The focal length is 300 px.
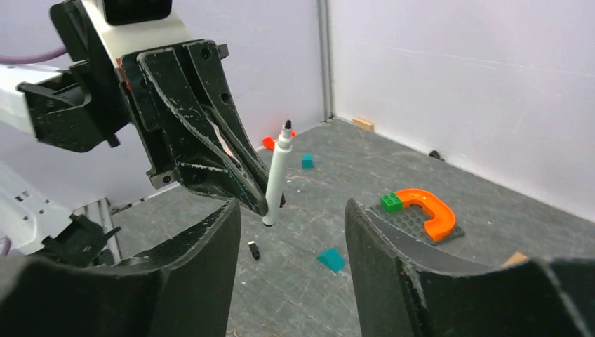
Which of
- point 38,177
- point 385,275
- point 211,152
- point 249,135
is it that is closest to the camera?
point 385,275

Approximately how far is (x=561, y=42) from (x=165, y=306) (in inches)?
26.52

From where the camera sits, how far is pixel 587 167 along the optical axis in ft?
1.73

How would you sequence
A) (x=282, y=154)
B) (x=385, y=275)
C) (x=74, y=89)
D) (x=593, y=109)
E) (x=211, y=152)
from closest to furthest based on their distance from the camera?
(x=385, y=275) < (x=282, y=154) < (x=211, y=152) < (x=74, y=89) < (x=593, y=109)

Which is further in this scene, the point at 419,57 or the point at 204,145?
the point at 419,57

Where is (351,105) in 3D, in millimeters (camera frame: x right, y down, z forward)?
(177, -204, 970)

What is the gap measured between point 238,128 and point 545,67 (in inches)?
23.24

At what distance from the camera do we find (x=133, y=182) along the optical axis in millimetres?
784

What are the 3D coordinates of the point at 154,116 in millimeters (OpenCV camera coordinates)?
(-94, -35, 201)

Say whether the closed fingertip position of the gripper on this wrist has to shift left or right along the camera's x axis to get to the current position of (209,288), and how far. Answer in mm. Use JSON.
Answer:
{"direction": "left", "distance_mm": 27}

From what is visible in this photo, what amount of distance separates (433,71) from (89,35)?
67.4 cm

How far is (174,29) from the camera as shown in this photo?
204mm

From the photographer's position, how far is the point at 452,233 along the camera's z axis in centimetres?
52.9

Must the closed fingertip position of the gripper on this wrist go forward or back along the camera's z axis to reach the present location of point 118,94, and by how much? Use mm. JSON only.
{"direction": "forward", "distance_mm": 122}

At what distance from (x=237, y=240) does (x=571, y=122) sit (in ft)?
2.11

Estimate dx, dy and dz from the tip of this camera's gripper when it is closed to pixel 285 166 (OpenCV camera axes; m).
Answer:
(-0.004, -0.018, 0.010)

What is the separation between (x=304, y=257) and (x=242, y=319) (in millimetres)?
144

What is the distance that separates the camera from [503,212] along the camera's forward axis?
22.32 inches

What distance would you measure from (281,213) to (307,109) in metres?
0.48

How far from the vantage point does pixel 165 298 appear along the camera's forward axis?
66mm

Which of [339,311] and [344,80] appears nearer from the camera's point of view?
[339,311]

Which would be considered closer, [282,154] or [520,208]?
[282,154]

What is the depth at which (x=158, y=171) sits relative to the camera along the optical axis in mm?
223

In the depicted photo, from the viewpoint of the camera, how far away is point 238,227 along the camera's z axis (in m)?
0.15

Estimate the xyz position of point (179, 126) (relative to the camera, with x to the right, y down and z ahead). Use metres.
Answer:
(-0.080, -0.029, 0.208)

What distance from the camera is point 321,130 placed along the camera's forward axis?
0.94 metres

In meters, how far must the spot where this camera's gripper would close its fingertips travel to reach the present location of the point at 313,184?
0.56
